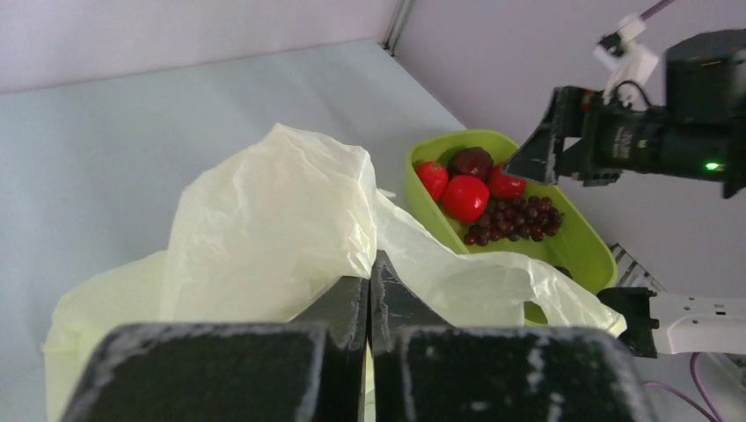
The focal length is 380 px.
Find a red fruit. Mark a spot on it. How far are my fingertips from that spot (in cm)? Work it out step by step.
Where the fingertips would meet: pixel (371, 260), depth ≈ 14.9 cm
Red fruit: pixel (464, 198), depth ≈ 62.4 cm
Forward = object depth - fingertip depth = 62.4 - 14.9 = 47.5 cm
Right of the fingertips ≈ 14.8 cm
Down from the fingertips ≈ -4.1 cm
Straight-line distance = √(forward² + right² + down²) = √(47.5² + 14.8² + (-4.1)²) = 49.9 cm
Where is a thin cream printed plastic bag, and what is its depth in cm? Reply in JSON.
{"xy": [286, 219], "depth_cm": 15.0}
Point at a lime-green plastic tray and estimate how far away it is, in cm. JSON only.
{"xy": [576, 250], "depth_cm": 67.1}
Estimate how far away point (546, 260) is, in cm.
67.8
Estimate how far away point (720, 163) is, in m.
0.309
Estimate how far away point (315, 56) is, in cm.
83.0
